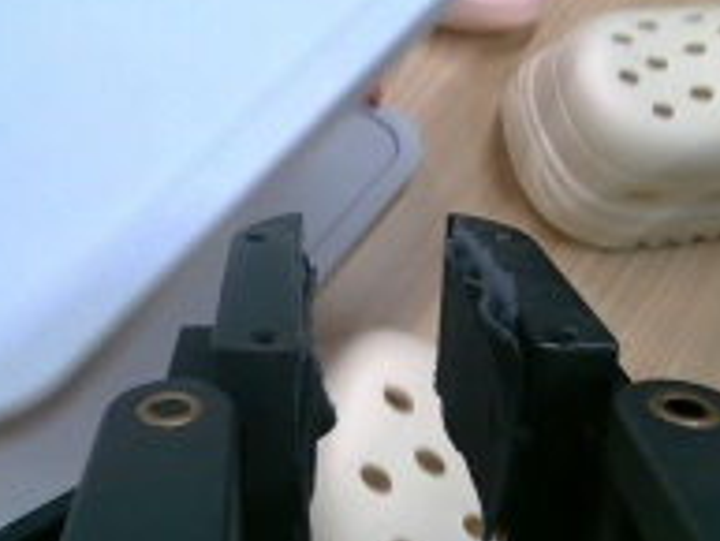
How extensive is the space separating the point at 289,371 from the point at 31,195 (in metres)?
0.062

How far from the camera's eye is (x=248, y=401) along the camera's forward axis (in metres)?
0.080

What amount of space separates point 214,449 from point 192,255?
0.196 ft

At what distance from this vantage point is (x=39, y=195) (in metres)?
0.120

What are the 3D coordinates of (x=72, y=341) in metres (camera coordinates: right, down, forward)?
(-0.040, 0.010, 0.110)

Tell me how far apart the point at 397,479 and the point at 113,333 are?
13.8cm

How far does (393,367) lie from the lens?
25.5 cm

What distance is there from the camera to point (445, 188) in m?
0.363

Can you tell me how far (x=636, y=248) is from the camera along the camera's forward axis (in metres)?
0.377

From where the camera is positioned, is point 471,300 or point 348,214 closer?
point 471,300

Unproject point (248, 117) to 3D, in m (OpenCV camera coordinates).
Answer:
(-0.019, -0.026, 0.137)

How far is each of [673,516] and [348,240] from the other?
265 millimetres

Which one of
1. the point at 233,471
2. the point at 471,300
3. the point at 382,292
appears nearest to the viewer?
the point at 233,471

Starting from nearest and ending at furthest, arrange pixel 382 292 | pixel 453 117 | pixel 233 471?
pixel 233 471 < pixel 382 292 < pixel 453 117

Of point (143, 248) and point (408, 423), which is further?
point (408, 423)

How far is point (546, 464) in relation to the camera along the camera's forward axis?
84 millimetres

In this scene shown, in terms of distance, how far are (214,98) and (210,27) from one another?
0.016m

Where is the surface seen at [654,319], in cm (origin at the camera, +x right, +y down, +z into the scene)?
(12.7, 2.1, 36.1)

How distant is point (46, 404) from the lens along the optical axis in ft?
0.354

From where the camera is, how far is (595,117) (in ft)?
1.060

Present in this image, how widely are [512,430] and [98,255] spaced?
66 mm

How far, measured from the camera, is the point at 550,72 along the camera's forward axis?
0.344 m
